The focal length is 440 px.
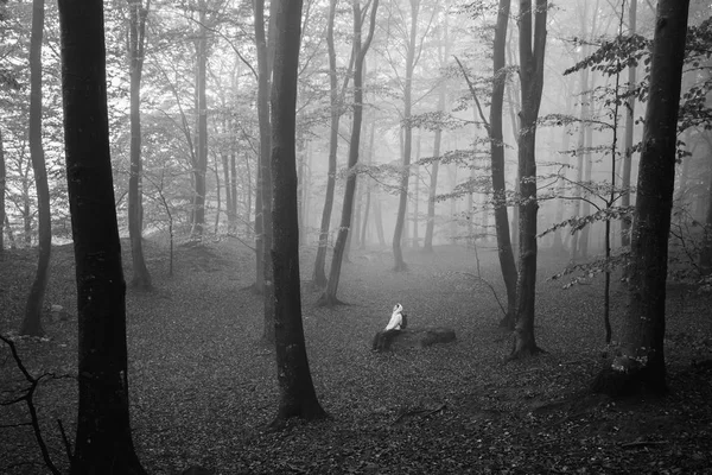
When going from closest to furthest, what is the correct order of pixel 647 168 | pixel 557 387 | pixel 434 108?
pixel 647 168 → pixel 557 387 → pixel 434 108

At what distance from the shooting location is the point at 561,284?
1766cm

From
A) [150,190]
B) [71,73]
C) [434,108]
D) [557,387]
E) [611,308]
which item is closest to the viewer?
[71,73]

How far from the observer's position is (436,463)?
5.29m

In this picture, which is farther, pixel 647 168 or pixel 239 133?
pixel 239 133

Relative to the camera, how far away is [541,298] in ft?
49.2

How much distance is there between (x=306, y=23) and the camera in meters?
16.3

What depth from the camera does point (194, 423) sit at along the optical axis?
298 inches

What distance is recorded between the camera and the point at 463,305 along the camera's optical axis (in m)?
15.7

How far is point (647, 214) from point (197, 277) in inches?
641

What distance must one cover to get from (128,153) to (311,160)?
19.6 meters

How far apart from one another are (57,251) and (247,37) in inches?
441

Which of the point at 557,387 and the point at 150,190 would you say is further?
the point at 150,190

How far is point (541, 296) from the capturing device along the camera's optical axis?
1535 centimetres

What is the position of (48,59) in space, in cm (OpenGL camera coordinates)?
(-1047, 603, -1511)

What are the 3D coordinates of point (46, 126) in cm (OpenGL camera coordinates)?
(-1159, 416, -1666)

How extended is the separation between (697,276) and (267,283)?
9104 mm

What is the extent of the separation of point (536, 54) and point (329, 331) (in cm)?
919

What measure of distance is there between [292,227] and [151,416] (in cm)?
445

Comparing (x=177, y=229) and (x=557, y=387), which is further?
(x=177, y=229)

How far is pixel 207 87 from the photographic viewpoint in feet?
82.4

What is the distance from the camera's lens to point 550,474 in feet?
15.0

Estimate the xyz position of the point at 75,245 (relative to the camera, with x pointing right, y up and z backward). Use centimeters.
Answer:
(-279, -8, -441)
